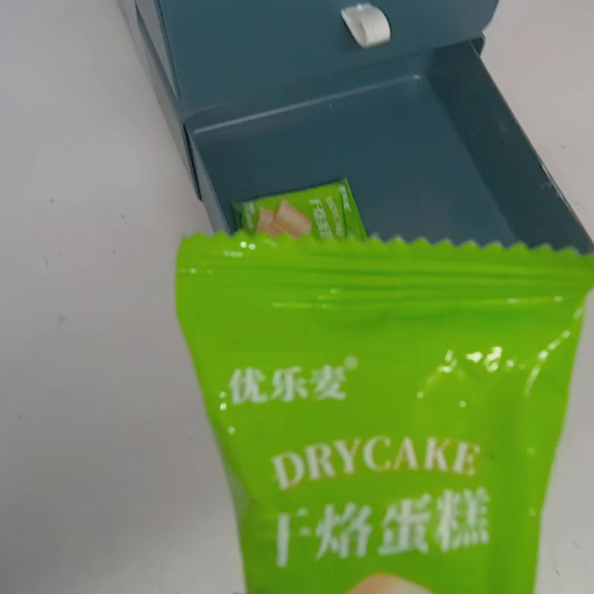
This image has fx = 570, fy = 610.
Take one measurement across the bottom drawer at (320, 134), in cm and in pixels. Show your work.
Real span ≈ 21.8 cm
Edges: (186, 127), (532, 147)
Span in pixels = √((532 - 186)² + (147 - 127)²) = 347 px
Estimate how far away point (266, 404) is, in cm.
8.3
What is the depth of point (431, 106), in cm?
42.2
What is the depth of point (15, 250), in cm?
33.7
